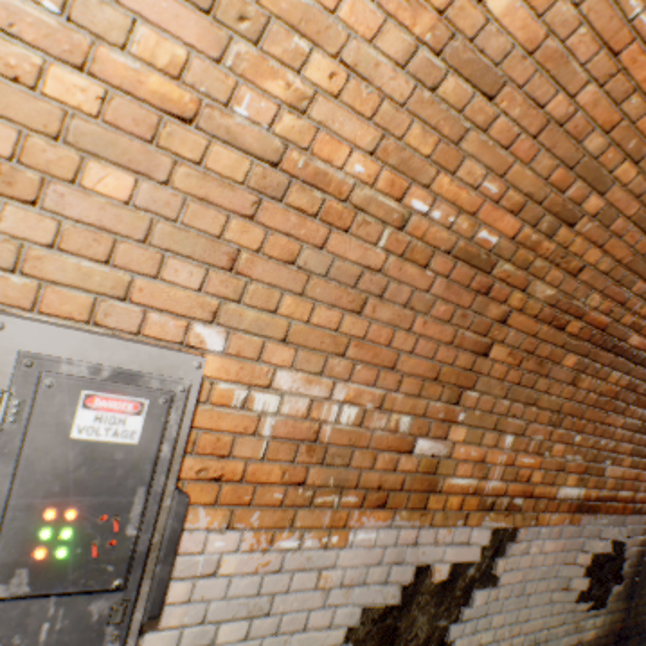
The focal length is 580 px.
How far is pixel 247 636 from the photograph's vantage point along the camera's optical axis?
2.29 m

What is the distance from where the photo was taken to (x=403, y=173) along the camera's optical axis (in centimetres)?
213

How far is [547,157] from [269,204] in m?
1.23

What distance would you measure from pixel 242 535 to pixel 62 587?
2.75 feet

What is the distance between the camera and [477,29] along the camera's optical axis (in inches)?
73.7

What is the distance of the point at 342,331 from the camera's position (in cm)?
232

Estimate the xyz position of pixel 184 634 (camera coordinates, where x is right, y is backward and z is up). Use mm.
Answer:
(-514, -2101, -1156)

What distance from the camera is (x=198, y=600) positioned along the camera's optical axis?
2122 mm

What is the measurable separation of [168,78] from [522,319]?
2124 millimetres

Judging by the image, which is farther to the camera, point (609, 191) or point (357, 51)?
point (609, 191)

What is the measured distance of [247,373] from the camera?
2092mm

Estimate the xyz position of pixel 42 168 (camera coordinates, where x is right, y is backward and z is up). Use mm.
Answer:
(-739, -1524, 405)

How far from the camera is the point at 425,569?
298 centimetres

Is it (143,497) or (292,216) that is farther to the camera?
(292,216)

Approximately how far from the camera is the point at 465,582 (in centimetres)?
323

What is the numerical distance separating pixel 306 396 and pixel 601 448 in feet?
9.07

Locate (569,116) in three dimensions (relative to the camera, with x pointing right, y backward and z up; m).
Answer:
(0.96, -2.27, 0.80)

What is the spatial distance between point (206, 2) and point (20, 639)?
5.58 ft

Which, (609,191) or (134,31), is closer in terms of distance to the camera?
(134,31)

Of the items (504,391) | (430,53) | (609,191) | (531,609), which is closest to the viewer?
(430,53)

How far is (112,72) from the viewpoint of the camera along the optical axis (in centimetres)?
151

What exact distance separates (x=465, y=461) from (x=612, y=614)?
2.84 metres

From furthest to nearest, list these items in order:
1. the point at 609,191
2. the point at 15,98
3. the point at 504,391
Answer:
the point at 504,391, the point at 609,191, the point at 15,98
